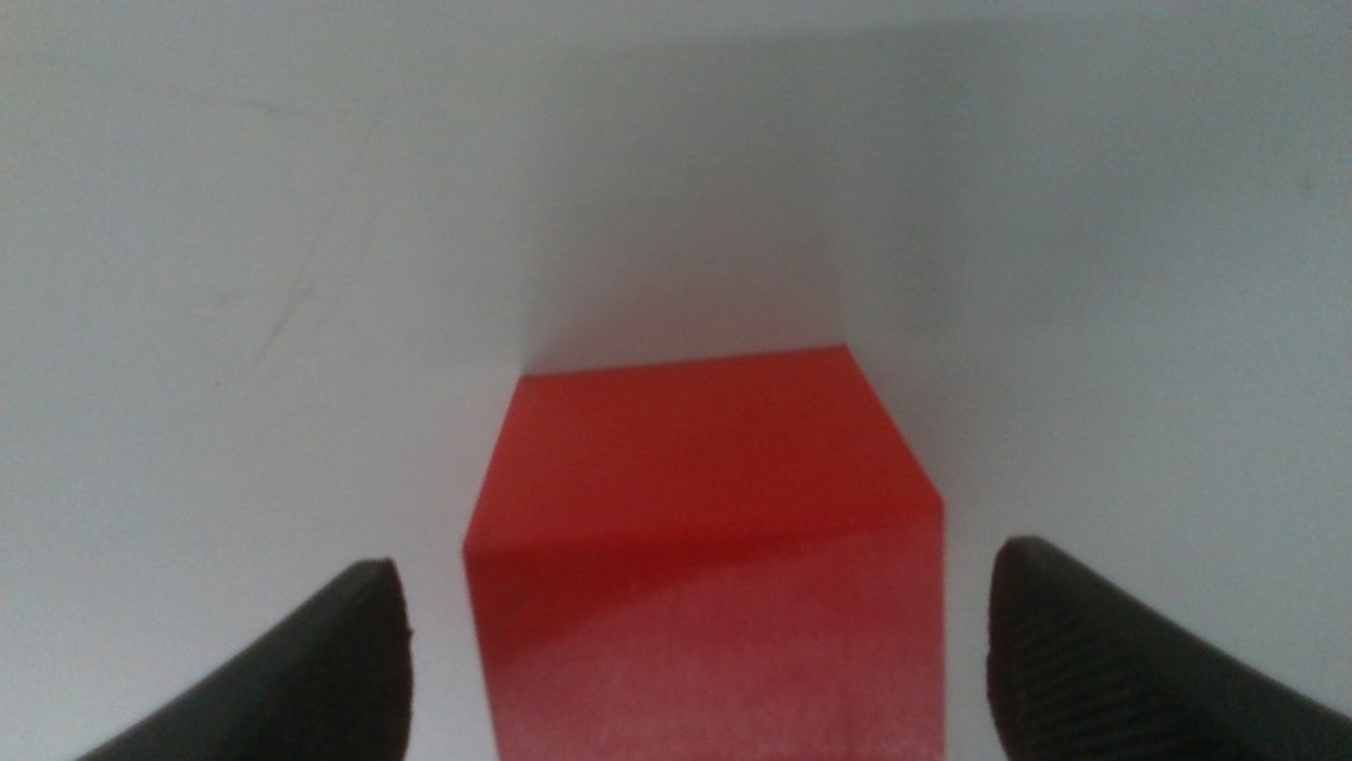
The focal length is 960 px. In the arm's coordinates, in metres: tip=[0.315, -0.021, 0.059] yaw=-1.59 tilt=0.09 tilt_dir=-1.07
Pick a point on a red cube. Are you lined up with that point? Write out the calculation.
Red cube: pixel (708, 552)
Going straight down, the gripper lands at: (707, 630)
Error right in the image ≈ -0.001 m
Error up in the image ≈ 0.021 m
Image right, in the arm's axes = (cos(yaw), sin(yaw)) = (cos(-1.59), sin(-1.59)) = (-0.019, -1.000)
Image up, in the arm's axes = (-sin(yaw), cos(yaw)) = (1.000, -0.019)
Move = error right × image right + error up × image up = -0.001 × (-0.019, -1.000) + 0.021 × (1.000, -0.019) = (0.021, 0.001) m
New position = tip + move = (0.315, -0.021) + (0.021, 0.001) = (0.336, -0.020) m
Distance to move = √(0.021² + 0.001²) = 0.021 m
Lined up (within 0.02 m)? 0.021 ≥ 0.02, so no
